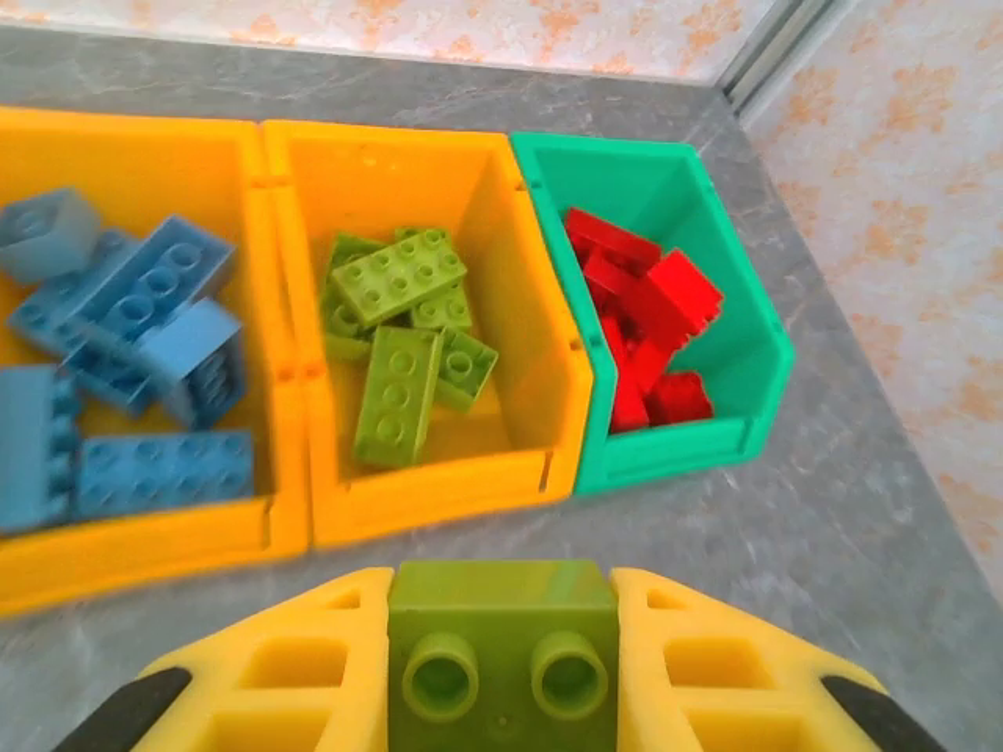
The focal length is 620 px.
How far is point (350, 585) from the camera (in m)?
0.08
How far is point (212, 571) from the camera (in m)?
0.26
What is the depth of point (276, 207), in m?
0.25
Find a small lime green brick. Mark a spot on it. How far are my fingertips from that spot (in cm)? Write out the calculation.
Where the fingertips would meet: at (501, 605), depth: about 9.4 cm
Small lime green brick: at (502, 627), depth: about 7.4 cm
Forward = object depth - fingertip depth = 7.4 - 9.4 = -2.0 cm
Right of the fingertips: about 0.0 cm
Down from the fingertips: about -0.5 cm
Total distance = sqrt(forward^2 + right^2 + down^2) = sqrt((-2.0)^2 + 0.0^2 + (-0.5)^2) = 2.1 cm
